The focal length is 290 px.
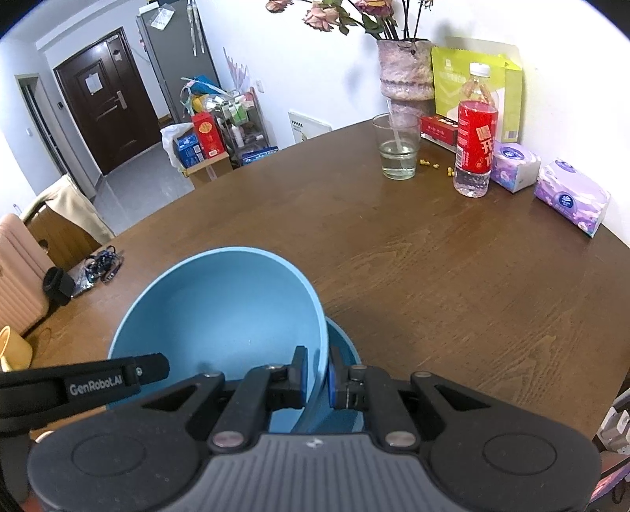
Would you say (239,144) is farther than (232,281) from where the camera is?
Yes

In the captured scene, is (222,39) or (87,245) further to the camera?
(222,39)

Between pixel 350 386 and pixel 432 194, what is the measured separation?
452 millimetres

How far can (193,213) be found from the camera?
0.56 meters

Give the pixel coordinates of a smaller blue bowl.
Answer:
[346,355]

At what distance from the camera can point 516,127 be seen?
1.339 feet

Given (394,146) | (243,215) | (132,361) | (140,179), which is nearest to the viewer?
(132,361)

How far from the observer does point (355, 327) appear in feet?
1.08

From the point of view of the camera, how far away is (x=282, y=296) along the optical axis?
0.599 feet

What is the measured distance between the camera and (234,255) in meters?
0.18

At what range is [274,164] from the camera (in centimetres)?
62.5

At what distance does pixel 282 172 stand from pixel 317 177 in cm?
9.0

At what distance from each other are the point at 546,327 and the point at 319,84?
118.9 cm

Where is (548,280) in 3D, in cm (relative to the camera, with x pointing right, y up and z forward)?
(31.8, 0.5, 31.0)

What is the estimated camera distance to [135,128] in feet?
11.36

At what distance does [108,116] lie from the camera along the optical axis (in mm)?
3094

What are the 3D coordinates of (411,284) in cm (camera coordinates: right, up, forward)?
(11.7, -0.1, 35.1)

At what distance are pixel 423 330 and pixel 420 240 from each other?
0.487 feet
